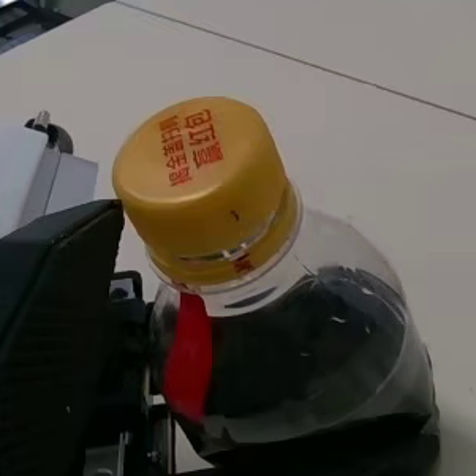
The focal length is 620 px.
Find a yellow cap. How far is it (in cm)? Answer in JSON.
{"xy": [203, 187], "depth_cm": 10.0}
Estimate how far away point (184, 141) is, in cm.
10.9
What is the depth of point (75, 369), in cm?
7.7
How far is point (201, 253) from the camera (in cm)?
10.7
